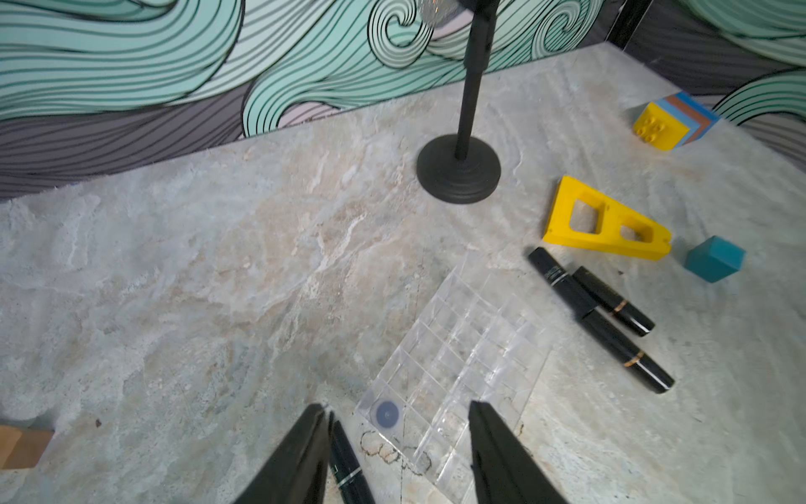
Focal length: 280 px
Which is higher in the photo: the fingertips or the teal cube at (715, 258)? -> The teal cube at (715, 258) is higher in the photo.
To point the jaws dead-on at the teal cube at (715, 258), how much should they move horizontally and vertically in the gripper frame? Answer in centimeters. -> Go 32.6 cm to the right and 4.4 cm down.
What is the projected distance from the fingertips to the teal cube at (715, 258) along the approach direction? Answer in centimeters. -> I'd say 19.5 cm.
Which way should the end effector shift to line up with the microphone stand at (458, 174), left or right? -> I'd say right.
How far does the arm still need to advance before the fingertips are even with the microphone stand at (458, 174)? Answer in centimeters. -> Still 30.1 cm.
